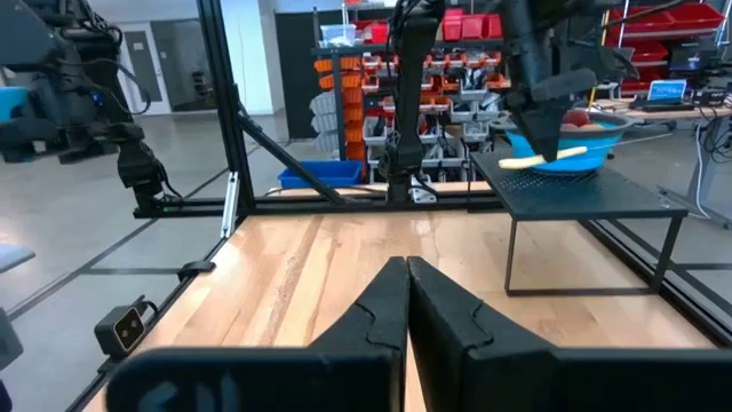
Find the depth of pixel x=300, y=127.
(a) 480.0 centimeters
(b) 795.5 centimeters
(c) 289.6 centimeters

a

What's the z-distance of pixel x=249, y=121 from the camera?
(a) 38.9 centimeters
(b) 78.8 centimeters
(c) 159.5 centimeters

b

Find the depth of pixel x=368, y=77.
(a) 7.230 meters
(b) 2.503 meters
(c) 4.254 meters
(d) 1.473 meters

b

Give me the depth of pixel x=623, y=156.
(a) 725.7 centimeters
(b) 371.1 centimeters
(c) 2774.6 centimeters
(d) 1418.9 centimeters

b

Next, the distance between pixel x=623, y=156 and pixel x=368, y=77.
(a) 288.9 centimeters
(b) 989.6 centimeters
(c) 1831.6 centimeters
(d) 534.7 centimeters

a

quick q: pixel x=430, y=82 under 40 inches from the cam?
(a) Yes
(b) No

b

